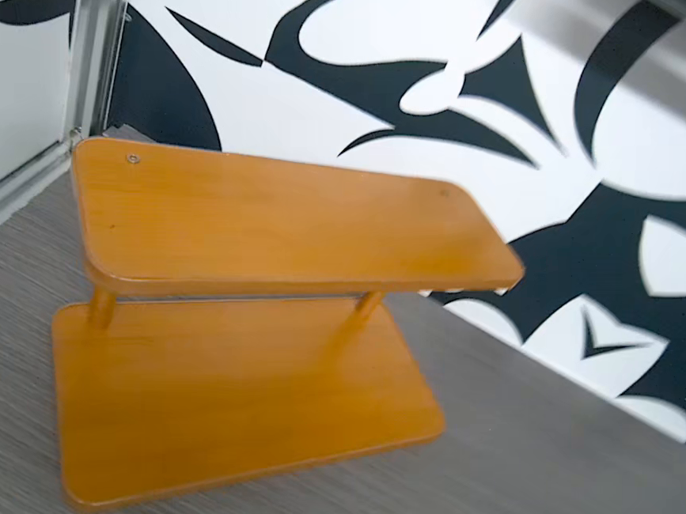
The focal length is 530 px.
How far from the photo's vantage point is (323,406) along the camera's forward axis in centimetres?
40.2

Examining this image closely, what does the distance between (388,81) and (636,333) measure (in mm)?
357

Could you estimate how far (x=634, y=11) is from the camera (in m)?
0.443

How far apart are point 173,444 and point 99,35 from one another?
13.90 inches

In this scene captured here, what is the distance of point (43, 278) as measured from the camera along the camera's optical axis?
1.205 ft

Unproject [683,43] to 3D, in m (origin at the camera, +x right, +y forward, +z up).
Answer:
(0.256, 0.451, 0.152)

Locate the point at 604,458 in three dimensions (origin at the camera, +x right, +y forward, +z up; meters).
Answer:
(0.245, 0.539, -0.182)

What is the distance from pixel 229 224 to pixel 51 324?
164mm

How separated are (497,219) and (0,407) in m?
0.444

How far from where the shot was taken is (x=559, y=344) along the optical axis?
60.3cm

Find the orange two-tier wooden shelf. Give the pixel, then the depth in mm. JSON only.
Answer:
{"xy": [289, 227], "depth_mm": 306}

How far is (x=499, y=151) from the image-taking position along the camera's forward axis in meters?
0.504

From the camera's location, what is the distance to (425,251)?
1.170 ft

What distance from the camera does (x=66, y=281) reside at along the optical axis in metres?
0.376

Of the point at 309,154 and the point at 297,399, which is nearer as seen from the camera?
the point at 297,399

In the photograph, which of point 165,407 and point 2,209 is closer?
point 165,407

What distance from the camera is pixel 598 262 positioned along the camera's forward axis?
552mm

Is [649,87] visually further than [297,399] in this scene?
Yes
